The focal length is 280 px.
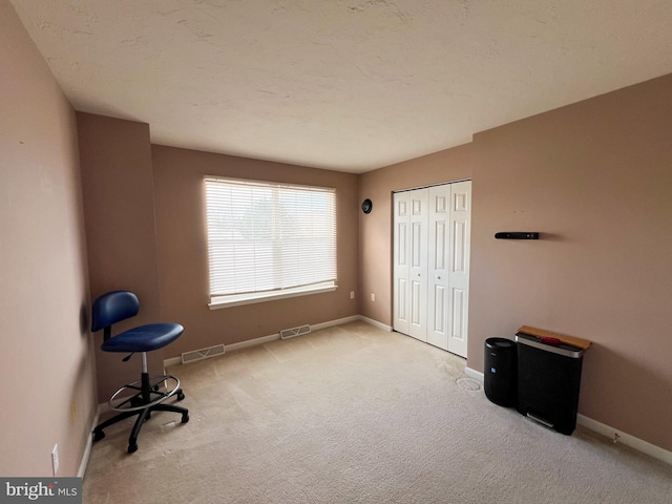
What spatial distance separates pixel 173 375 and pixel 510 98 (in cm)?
399

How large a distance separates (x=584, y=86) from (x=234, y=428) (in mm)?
3512

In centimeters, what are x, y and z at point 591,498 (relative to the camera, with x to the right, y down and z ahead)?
(145, 140, 160)

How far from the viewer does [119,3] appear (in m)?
1.18

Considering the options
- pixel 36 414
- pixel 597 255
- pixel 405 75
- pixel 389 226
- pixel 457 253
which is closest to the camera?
pixel 36 414

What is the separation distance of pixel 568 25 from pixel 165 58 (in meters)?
2.05

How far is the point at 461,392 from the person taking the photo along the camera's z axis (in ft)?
8.78

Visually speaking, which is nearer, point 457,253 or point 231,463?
point 231,463

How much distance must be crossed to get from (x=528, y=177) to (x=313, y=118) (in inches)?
75.5

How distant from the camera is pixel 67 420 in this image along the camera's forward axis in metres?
1.59

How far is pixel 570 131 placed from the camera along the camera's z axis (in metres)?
2.17

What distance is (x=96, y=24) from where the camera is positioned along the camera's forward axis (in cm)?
130

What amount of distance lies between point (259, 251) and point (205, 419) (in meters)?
2.00

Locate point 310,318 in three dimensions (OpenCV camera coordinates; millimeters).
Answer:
(-389, 1009, 4258)

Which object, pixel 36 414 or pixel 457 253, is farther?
pixel 457 253

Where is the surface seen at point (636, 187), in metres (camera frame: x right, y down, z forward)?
(2.03, -0.44, 1.90)

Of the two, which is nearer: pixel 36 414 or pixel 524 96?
pixel 36 414

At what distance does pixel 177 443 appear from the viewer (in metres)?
2.03

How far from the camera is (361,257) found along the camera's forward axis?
4.73m

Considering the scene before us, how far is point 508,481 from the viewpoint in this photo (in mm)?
1709

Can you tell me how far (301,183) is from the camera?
405 centimetres

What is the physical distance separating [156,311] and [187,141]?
1.76 meters

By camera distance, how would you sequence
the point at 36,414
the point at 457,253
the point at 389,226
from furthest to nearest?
the point at 389,226 → the point at 457,253 → the point at 36,414
